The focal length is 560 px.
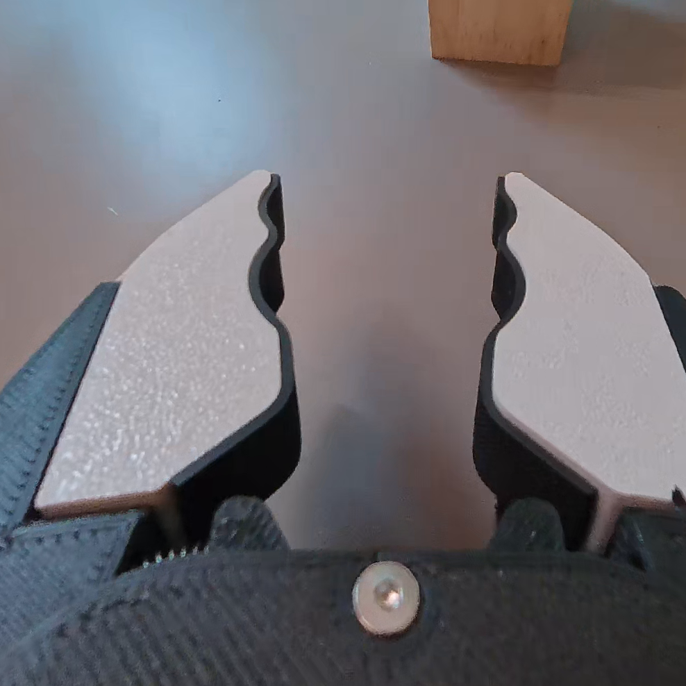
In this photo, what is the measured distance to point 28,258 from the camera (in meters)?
0.209

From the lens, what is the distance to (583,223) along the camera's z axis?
0.102 metres

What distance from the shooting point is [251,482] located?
0.078 metres

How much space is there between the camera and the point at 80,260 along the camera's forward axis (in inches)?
8.08

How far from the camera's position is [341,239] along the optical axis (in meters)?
0.189

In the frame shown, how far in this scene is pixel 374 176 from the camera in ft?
0.638

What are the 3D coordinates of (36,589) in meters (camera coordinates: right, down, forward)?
(-0.029, 0.022, 0.063)

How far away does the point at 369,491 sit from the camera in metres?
0.166

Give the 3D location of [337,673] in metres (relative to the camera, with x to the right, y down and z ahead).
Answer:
(0.000, 0.025, 0.053)

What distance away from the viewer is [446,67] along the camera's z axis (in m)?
0.203

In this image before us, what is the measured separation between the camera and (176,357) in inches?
3.27

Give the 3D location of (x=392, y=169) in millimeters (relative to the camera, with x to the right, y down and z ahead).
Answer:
(18, -64, 194)
